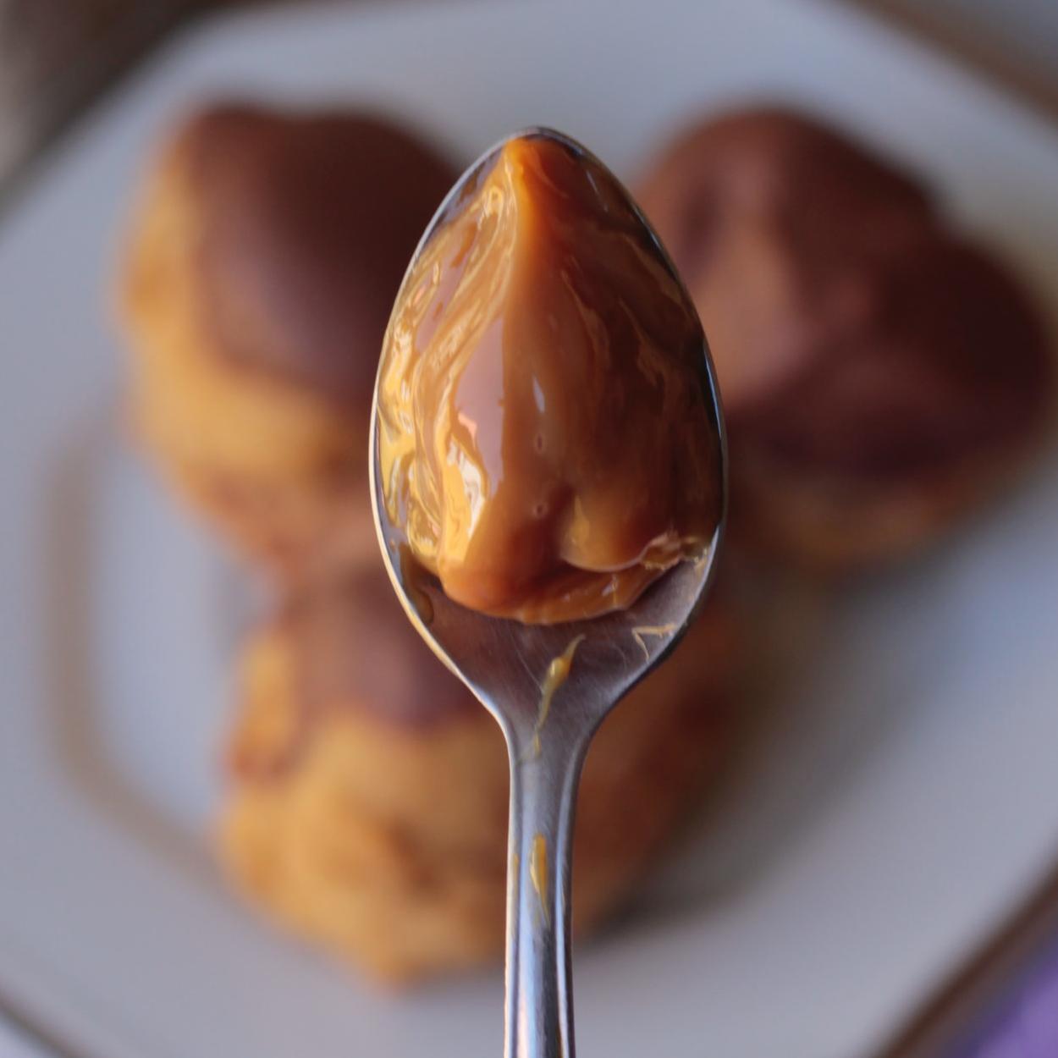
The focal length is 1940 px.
camera-to-dulce de leche distance: 152mm
line length the spot at <115, 834> to the spot at <790, 851>: 78mm
distance from camera to the blurred pastry near <436, 783>: 205mm
